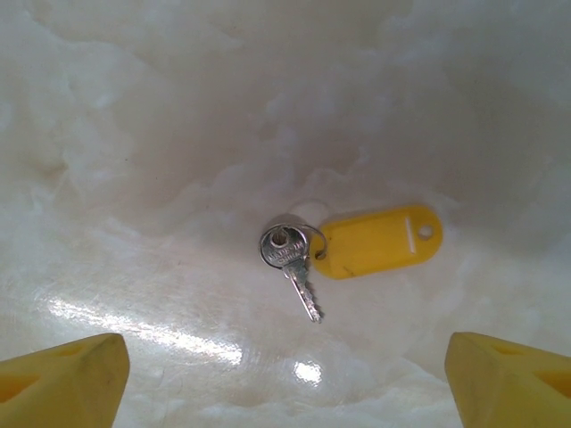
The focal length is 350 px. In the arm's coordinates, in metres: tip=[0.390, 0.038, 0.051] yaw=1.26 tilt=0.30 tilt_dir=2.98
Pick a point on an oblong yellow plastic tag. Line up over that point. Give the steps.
Oblong yellow plastic tag: at (379, 241)
Going straight down, the gripper lands at: (291, 292)
Offset right in the picture ≈ 0.032 m
Offset up in the picture ≈ 0.021 m
Picture right, in the arm's axes = (cos(yaw), sin(yaw)) = (cos(1.26), sin(1.26)) = (0.306, 0.952)
Picture up, in the arm's axes = (-sin(yaw), cos(yaw)) = (-0.952, 0.306)
Move = offset right × picture right + offset up × picture up = 0.032 × (0.306, 0.952) + 0.021 × (-0.952, 0.306) = (-0.010, 0.037) m
New position = tip + move = (0.390, 0.038) + (-0.010, 0.037) = (0.380, 0.075) m
Distance to move = √((-0.010)² + 0.037²) = 0.038 m
Lined up before the move (within 0.02 m)? 0.038 ≥ 0.02, so no
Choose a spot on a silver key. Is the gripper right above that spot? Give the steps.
Silver key: at (290, 259)
Going straight down, the gripper lands at: (291, 292)
Offset right in the picture ≈ 0.000 m
Offset up in the picture ≈ 0.014 m
Picture right, in the arm's axes = (cos(yaw), sin(yaw)) = (cos(1.26), sin(1.26)) = (0.306, 0.952)
Picture up, in the arm's axes = (-sin(yaw), cos(yaw)) = (-0.952, 0.306)
Move = offset right × picture right + offset up × picture up = 0.000 × (0.306, 0.952) + 0.014 × (-0.952, 0.306) = (-0.013, 0.004) m
New position = tip + move = (0.390, 0.038) + (-0.013, 0.004) = (0.377, 0.042) m
Distance to move = √((-0.013)² + 0.004²) = 0.014 m
Lined up (within 0.02 m)? 0.014 < 0.02, so yes
